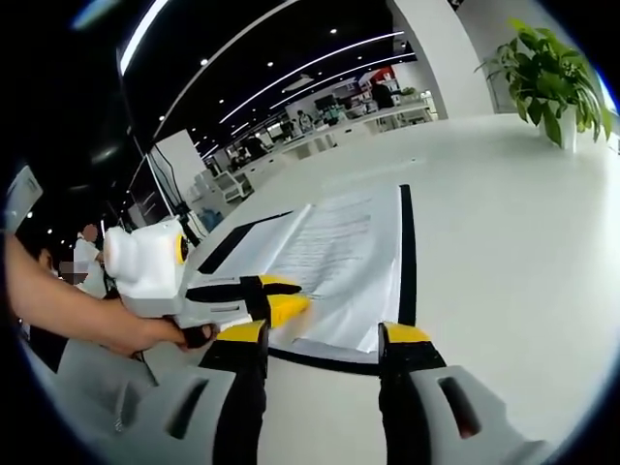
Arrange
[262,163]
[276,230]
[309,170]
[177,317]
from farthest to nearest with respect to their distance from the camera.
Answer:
[262,163] → [309,170] → [276,230] → [177,317]

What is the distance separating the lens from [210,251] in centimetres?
52.4

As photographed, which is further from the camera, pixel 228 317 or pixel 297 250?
pixel 297 250

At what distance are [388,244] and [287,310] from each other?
0.436 feet

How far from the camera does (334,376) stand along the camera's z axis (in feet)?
0.455

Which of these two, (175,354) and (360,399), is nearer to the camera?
(360,399)

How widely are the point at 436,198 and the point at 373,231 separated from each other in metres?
0.123

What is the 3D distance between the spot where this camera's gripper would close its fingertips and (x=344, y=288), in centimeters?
7.8

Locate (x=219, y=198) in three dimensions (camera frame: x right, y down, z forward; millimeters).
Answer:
(-1758, -692, 3299)

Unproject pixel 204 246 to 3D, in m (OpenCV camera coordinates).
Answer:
(-0.371, 0.031, 0.596)

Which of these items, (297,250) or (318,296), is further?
(297,250)

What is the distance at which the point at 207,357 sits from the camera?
65 mm

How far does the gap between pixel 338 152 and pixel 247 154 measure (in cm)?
440.7

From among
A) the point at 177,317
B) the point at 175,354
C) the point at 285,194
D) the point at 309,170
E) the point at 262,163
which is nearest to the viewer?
the point at 177,317

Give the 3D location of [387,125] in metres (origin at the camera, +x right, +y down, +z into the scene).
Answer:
(1.466, -2.378, 3.724)

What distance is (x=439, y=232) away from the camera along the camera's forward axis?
219 millimetres

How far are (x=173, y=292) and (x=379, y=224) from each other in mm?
251

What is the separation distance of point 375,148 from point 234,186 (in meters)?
2.888

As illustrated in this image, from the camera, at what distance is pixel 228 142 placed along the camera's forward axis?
4803 mm

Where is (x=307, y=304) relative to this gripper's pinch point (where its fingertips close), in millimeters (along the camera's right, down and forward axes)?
(-15, 8, 76)

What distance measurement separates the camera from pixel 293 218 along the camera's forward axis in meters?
0.415

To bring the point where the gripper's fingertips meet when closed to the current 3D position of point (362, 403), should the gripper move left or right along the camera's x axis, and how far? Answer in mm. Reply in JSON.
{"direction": "right", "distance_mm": 28}

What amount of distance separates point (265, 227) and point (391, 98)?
4559 millimetres

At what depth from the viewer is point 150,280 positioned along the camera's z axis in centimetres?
11.2

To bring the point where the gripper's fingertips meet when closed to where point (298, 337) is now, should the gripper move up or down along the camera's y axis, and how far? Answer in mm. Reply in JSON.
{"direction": "down", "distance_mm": 31}

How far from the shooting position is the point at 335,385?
0.131 meters

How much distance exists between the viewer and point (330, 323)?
16.8cm
